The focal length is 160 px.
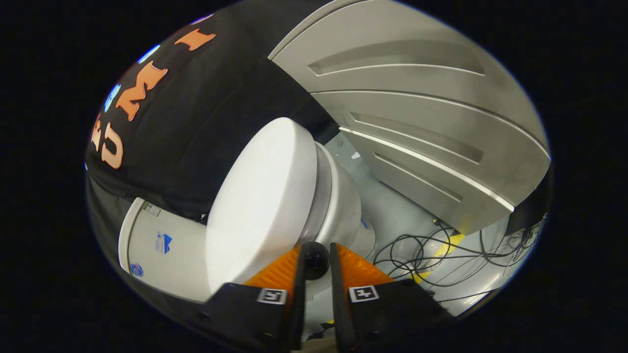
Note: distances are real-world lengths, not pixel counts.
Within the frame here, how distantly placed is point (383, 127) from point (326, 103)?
0.439 feet

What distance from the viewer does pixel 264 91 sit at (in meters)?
0.682

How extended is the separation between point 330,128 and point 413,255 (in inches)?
38.74

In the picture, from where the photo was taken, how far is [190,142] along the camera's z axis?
65.0cm

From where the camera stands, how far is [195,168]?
30.25 inches

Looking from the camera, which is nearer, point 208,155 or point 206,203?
point 208,155

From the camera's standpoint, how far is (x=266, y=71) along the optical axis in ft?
1.955

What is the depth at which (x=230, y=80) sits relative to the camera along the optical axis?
54.4cm

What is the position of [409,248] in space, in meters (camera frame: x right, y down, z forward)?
(0.238, 0.198, 0.339)

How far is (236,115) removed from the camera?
70.6cm

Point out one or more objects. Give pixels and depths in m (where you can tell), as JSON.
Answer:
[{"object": "toilet lid", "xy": [262, 196]}, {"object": "tank", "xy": [162, 245]}, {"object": "floor", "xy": [392, 211], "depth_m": 0.445}]

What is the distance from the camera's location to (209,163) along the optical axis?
0.805 meters

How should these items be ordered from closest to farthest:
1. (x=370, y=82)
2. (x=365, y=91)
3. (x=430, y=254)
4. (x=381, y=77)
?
1. (x=381, y=77)
2. (x=370, y=82)
3. (x=365, y=91)
4. (x=430, y=254)

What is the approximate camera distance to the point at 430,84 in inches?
3.14

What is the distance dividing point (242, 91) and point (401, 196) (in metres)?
0.886

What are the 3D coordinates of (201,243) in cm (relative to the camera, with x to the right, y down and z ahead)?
(-34.3, 20.5, 34.7)

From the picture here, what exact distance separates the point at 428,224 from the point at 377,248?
0.539 feet

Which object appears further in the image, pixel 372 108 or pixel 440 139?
pixel 372 108
